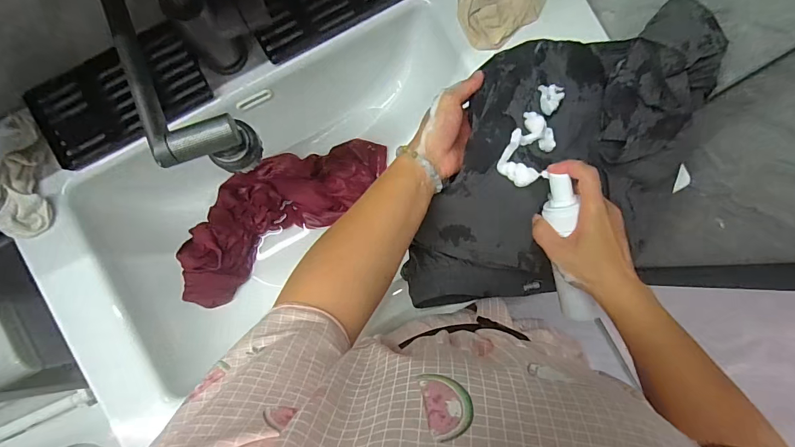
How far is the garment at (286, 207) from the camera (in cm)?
61.8
